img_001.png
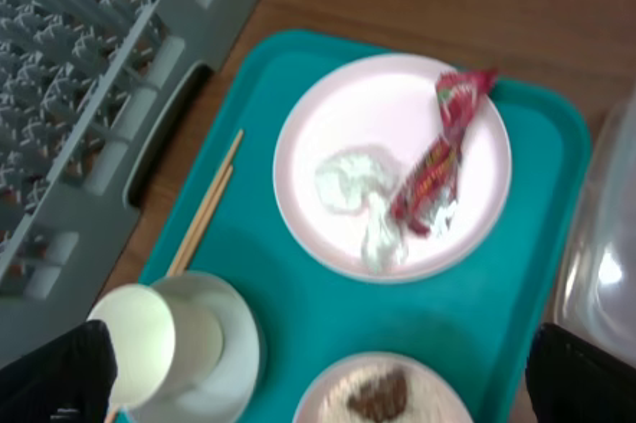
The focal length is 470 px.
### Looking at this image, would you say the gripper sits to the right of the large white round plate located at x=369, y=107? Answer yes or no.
No

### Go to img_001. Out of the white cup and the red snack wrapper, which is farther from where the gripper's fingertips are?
The red snack wrapper

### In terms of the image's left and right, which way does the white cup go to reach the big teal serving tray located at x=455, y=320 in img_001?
Right

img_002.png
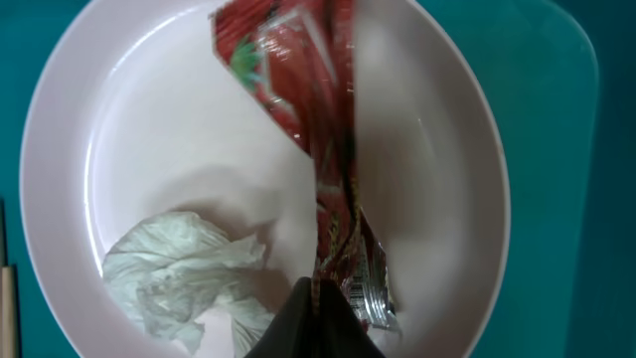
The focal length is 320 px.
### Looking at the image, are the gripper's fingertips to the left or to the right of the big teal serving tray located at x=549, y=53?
Left

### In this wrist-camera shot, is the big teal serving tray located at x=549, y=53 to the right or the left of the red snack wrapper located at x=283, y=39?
Right

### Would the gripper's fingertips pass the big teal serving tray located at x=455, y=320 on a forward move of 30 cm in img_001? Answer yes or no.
Yes

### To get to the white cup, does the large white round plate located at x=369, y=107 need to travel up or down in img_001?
Down

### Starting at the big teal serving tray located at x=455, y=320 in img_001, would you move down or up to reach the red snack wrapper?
Up

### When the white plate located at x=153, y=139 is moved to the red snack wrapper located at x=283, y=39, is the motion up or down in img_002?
Up

